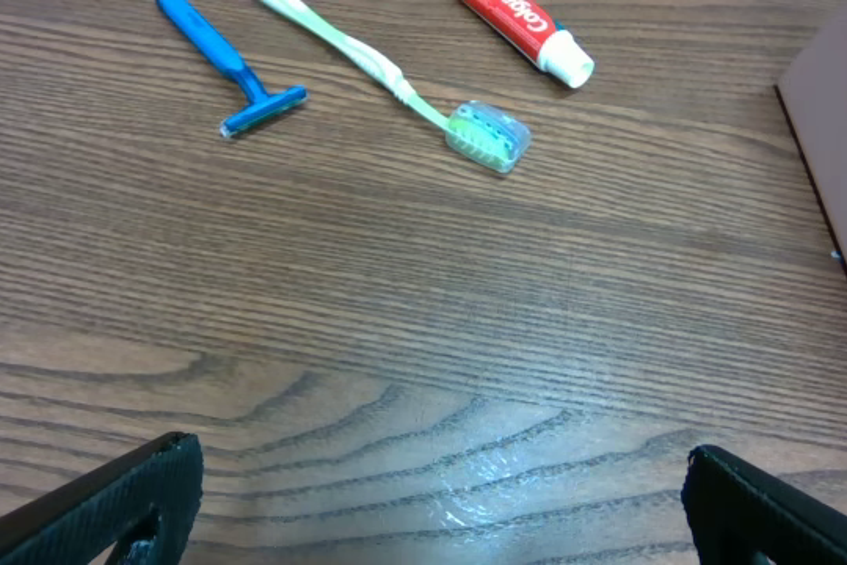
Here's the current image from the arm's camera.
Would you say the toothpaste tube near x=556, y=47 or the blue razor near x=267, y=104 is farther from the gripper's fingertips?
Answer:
the toothpaste tube
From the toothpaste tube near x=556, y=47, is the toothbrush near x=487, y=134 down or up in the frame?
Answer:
down
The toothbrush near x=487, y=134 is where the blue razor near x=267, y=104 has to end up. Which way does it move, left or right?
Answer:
right
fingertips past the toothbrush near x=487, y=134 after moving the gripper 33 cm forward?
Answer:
yes
